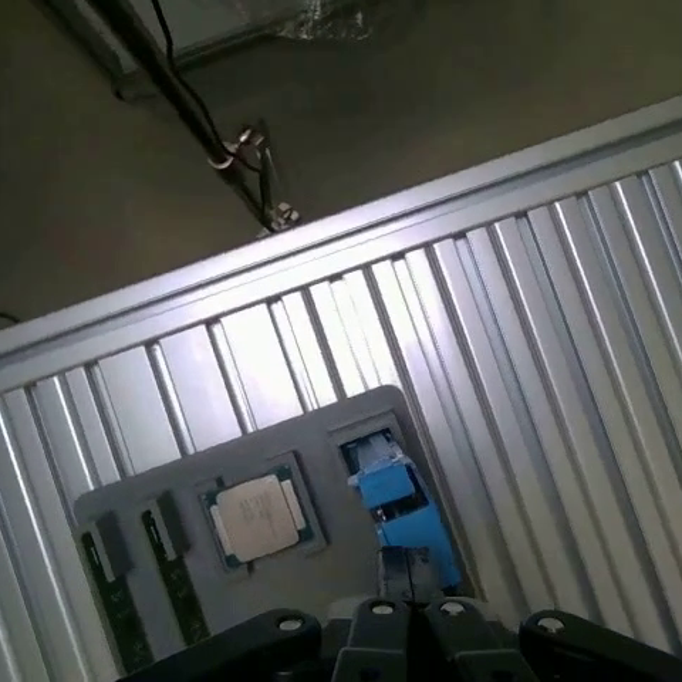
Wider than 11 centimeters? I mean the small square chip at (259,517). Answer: No.
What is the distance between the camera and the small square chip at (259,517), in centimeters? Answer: 31.1 centimeters.
